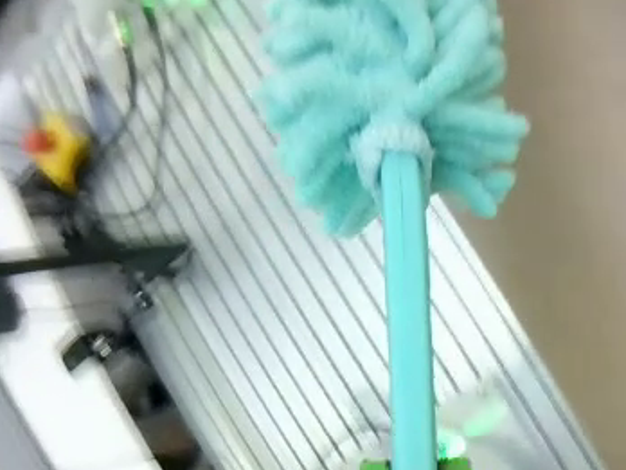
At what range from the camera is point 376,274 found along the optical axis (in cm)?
74.3

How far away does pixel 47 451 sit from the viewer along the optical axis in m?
0.88

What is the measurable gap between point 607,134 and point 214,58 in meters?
0.52

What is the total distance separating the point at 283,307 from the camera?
801 millimetres

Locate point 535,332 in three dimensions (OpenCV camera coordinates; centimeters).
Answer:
(19.0, 8.1, 52.8)

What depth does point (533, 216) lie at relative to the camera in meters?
0.52

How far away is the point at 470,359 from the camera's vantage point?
0.70 m

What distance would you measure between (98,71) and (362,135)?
865 millimetres

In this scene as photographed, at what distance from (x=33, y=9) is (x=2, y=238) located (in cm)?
151.0

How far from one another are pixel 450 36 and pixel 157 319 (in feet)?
2.64

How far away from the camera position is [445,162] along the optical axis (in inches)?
6.10

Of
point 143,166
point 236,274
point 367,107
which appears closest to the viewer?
point 367,107

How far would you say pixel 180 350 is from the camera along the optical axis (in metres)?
0.88

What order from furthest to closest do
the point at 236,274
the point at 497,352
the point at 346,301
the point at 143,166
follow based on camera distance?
the point at 143,166
the point at 236,274
the point at 346,301
the point at 497,352

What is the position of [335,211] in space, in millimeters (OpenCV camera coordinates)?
(5, -6, 160)

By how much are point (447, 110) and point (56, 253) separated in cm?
49.4

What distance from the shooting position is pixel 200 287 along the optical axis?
33.78 inches

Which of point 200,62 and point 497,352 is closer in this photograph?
point 497,352

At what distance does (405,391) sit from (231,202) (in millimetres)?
715

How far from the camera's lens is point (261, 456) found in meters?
0.83

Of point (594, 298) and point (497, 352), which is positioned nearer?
point (594, 298)

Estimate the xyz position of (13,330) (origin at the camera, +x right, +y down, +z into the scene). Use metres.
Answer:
(-0.445, 0.130, 0.884)

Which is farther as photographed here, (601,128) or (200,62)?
(200,62)
